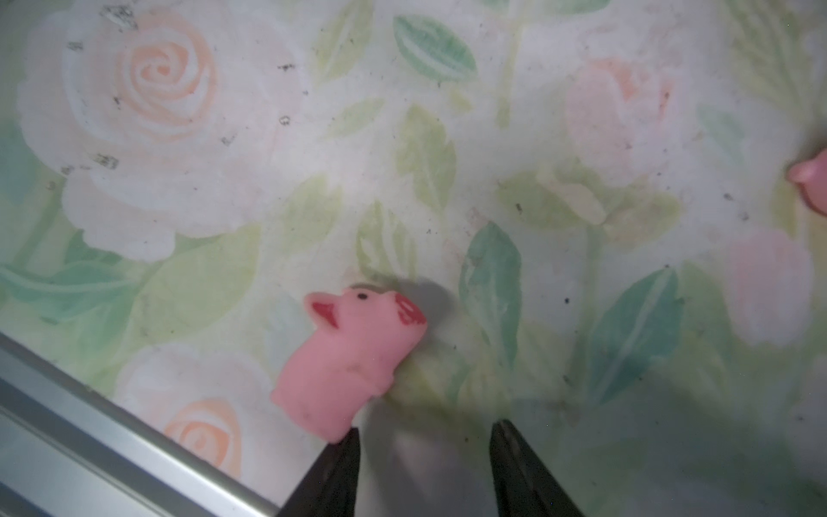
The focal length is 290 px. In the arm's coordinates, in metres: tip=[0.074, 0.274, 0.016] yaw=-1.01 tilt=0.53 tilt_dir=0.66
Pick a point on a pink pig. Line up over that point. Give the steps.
Pink pig: at (340, 369)
Where the gripper would land: (419, 423)
Offset right in the picture ≈ -0.021 m
Offset up in the picture ≈ 0.023 m
Picture right, in the arm's axes = (cos(yaw), sin(yaw)) = (cos(-1.01), sin(-1.01)) = (0.532, -0.847)
Picture up, in the arm's axes = (-sin(yaw), cos(yaw)) = (0.847, 0.532)
Move = offset right × picture right + offset up × picture up = -0.021 × (0.532, -0.847) + 0.023 × (0.847, 0.532) = (0.008, 0.030) m
Goal = tip + move = (0.074, 0.274) + (0.008, 0.030) = (0.082, 0.304) m
Distance to move = √(0.008² + 0.030²) = 0.031 m
Lined up to begin with (within 0.02 m)? 0.031 ≥ 0.02, so no
